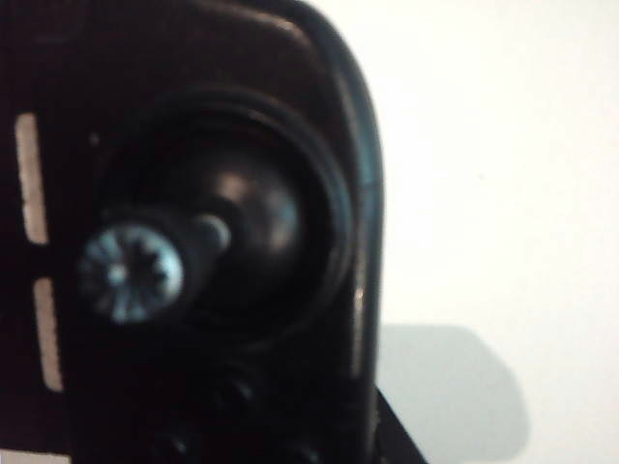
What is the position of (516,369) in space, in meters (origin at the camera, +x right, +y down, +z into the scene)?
(0.044, 0.030, 0.096)

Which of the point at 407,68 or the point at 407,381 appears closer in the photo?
the point at 407,68

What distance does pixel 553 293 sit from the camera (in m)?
0.090

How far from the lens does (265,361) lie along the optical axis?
6.1 centimetres

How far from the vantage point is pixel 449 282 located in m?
0.092

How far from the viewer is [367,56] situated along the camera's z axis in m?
0.080

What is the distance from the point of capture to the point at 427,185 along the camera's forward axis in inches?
3.39

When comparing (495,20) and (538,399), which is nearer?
(495,20)

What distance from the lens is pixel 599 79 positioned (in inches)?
3.02

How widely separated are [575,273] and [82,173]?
90 mm

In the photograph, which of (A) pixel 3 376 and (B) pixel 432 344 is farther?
(B) pixel 432 344

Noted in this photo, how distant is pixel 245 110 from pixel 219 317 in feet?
0.093

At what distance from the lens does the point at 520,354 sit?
9.5 cm

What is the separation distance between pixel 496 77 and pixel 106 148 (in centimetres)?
6.5

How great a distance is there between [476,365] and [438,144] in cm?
5.0

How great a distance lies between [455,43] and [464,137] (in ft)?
0.054

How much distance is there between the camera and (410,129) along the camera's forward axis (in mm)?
83

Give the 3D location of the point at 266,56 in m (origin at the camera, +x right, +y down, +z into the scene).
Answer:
(-0.006, -0.022, 0.055)

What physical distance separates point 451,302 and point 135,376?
62 millimetres

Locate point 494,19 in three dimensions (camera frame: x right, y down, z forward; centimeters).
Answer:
(3.1, -3.6, 7.6)

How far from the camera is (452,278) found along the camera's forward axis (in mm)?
92
